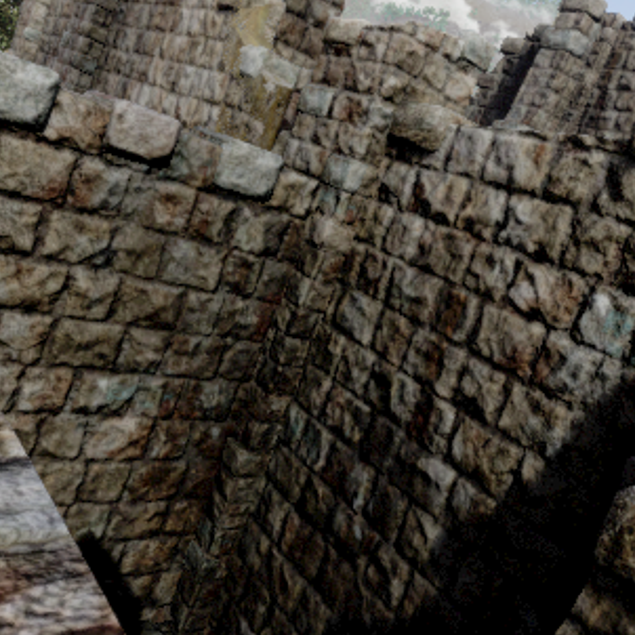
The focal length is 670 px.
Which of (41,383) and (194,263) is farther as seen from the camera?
(194,263)

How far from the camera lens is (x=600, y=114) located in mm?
15239

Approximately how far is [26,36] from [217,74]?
10.2 meters

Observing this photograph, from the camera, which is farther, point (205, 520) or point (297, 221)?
point (205, 520)

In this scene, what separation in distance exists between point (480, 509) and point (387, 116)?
152 inches

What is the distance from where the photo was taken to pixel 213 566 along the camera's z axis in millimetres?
7806

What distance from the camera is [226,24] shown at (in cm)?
994

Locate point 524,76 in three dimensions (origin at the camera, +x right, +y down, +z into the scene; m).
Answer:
(5.40, -6.31, 16.94)

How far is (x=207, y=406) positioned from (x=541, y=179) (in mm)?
4129

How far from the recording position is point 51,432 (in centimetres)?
637

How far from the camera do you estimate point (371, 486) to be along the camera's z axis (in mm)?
6491

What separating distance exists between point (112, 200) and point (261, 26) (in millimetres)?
5317

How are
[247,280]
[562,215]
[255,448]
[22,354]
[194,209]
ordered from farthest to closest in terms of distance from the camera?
[255,448]
[247,280]
[194,209]
[22,354]
[562,215]

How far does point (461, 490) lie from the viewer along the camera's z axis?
225 inches

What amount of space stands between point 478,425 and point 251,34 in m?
6.81

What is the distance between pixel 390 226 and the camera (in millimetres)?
6750

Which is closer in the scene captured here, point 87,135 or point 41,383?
point 87,135

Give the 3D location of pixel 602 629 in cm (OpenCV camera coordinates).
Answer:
(156, 168, 378)

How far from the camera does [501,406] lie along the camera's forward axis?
5.51 m

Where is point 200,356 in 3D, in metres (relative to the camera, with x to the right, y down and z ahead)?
(-1.20, 0.37, 7.02)

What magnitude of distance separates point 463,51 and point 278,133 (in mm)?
2438

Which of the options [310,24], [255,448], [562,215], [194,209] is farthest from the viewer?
[310,24]

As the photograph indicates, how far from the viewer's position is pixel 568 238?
17.1 feet
